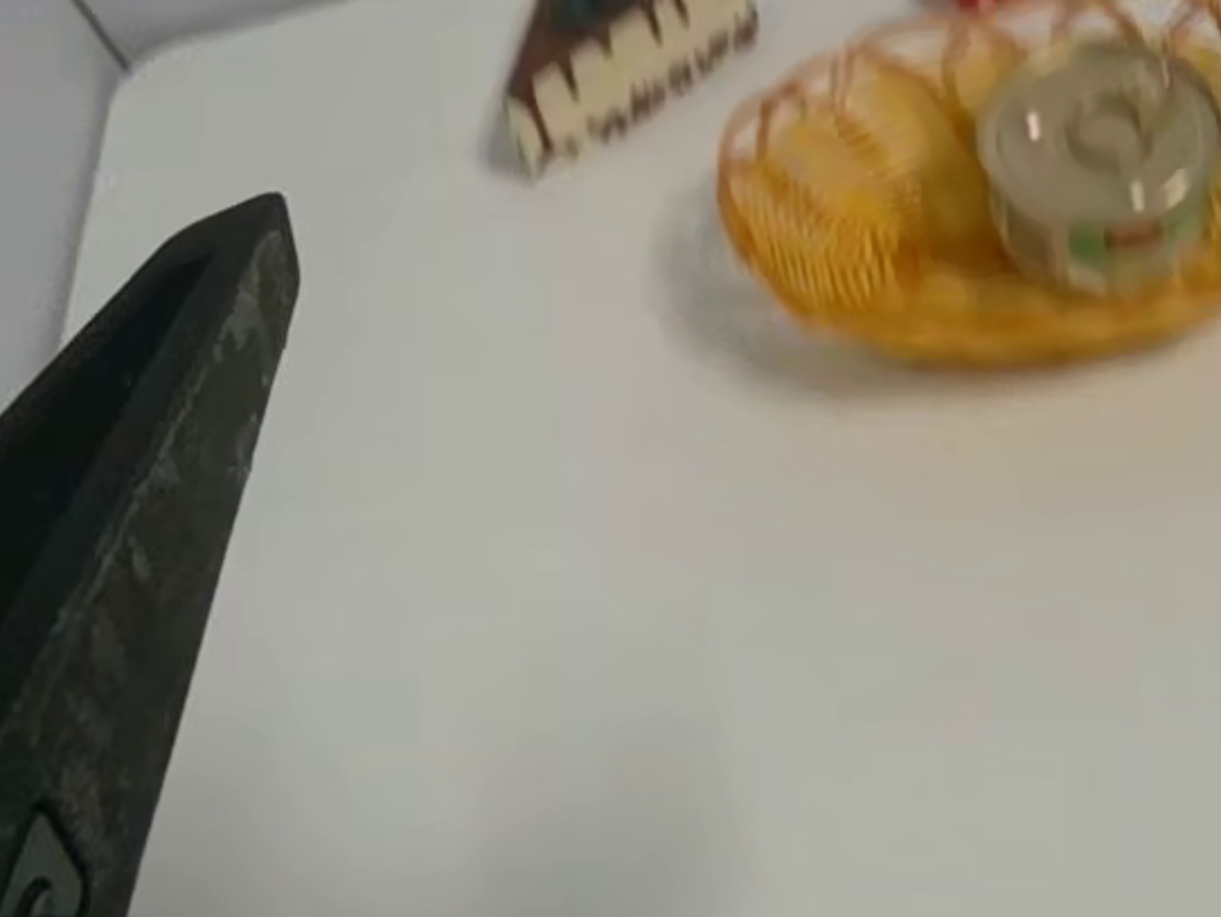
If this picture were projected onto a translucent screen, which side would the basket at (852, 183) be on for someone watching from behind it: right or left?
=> Left
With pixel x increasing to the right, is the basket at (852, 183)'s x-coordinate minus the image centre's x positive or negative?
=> Positive
